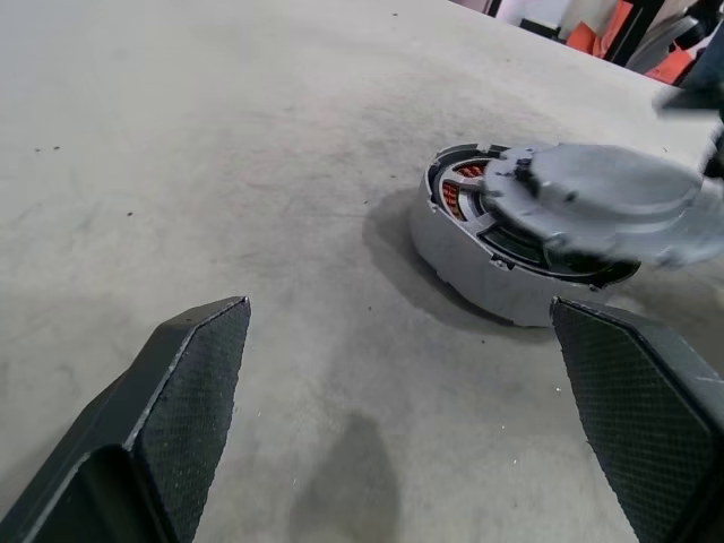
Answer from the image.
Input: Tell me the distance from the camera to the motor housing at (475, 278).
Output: 6.3 inches
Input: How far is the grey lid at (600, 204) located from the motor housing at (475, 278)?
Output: 2.0 inches
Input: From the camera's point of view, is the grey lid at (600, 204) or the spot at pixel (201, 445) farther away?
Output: the grey lid at (600, 204)
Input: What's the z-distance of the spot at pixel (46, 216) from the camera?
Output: 6.2 inches
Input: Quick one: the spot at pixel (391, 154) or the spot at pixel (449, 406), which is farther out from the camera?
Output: the spot at pixel (391, 154)
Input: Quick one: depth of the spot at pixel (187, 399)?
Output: 2.8 inches
